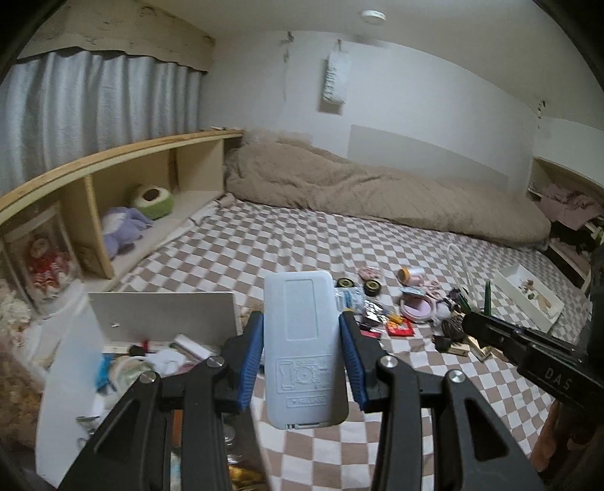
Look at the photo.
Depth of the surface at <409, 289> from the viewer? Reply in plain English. From where the picture was taken, the surface at <409, 289> is about 528 mm away.
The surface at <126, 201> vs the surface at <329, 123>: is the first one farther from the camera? No.
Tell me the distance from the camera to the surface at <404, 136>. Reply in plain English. Along the camera's viewing axis, the surface at <404, 136> is 1069 mm out.
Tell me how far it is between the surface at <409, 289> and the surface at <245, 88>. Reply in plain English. In the real scene, the surface at <409, 289> and the surface at <245, 88> are separated by 1284 mm, point to point.
